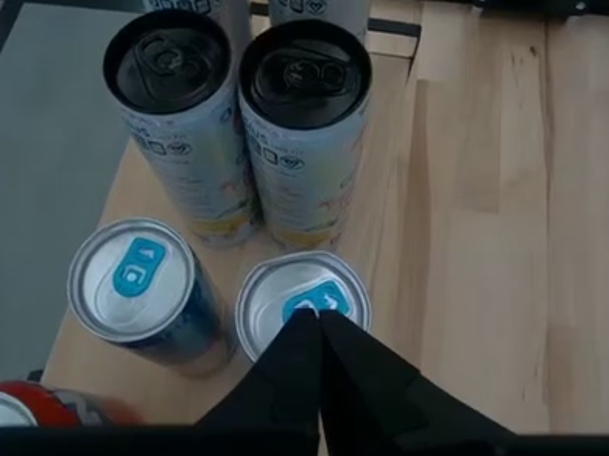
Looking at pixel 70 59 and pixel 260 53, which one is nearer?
pixel 260 53

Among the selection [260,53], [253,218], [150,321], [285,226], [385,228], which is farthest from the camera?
[385,228]

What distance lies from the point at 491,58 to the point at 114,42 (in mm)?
486

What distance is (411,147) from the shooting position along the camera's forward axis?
54.4 centimetres

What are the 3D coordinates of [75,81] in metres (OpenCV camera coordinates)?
(-0.738, -0.470, 1.606)

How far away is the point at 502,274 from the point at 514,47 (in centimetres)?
27.6

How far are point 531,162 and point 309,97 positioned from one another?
1.322 feet

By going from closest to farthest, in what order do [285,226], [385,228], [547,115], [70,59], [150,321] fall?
[150,321] < [285,226] < [385,228] < [547,115] < [70,59]

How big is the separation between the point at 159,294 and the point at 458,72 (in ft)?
1.607

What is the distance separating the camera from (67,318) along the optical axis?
32.6 cm

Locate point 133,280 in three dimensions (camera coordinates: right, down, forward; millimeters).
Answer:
(-69, 21, 198)

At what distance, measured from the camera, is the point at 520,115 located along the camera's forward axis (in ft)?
1.826

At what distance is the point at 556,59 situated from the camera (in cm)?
58.4

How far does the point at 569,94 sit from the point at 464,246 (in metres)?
0.221

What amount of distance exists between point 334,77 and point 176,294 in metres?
0.108

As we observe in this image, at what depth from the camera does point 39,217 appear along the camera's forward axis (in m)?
1.428

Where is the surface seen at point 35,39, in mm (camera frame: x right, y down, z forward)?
(-909, -635, 1679)

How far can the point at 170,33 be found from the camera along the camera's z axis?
22.0 centimetres

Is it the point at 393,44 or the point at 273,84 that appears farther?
the point at 393,44

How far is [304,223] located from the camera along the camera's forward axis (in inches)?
11.21

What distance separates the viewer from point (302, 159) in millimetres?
219

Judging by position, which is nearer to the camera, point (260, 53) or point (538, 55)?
point (260, 53)

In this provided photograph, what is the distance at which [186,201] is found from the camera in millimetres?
274
